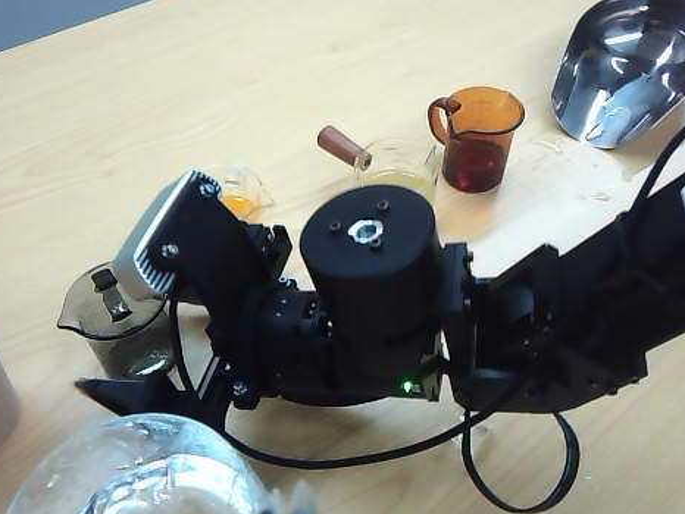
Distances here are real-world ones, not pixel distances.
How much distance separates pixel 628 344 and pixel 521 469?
134mm

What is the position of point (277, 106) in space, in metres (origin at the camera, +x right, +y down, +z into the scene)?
(-0.060, -0.137, 0.612)

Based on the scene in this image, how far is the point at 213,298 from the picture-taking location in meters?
0.333

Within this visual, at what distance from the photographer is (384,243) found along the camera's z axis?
289mm

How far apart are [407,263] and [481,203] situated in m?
0.266

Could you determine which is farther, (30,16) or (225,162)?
(30,16)

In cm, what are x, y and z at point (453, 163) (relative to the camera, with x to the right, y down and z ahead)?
(8.6, -7.3, 52.1)

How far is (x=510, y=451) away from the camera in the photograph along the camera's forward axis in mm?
390

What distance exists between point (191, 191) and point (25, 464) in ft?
0.654

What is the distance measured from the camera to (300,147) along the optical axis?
0.573 metres

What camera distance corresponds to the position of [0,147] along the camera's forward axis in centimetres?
57.9

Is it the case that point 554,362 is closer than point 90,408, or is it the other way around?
point 554,362

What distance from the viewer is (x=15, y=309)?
1.523 feet

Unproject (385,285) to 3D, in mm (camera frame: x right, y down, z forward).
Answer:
(18, 12, 279)

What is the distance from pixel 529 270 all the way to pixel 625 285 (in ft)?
0.193

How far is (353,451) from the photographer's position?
392 millimetres

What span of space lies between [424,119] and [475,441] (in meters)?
0.307

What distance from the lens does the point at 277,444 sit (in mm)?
396

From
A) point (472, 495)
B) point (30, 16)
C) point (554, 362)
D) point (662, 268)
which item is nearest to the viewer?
point (662, 268)

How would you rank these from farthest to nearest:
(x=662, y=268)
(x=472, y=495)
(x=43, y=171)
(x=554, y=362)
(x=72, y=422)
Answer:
1. (x=43, y=171)
2. (x=72, y=422)
3. (x=472, y=495)
4. (x=554, y=362)
5. (x=662, y=268)

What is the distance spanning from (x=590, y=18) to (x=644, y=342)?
430 millimetres

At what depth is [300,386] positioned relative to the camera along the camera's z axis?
0.352 metres

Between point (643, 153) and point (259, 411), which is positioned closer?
point (259, 411)
